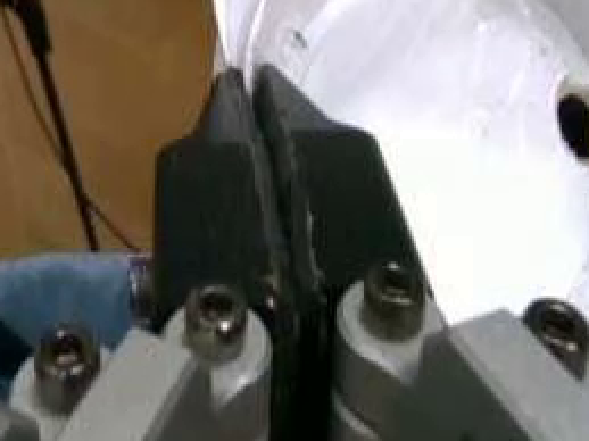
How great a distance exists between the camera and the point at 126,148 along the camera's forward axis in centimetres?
159.9

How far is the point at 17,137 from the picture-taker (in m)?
1.521

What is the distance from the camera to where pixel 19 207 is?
1409 millimetres

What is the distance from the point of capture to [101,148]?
157.7 centimetres

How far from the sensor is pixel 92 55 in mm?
1758

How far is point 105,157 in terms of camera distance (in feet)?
5.118
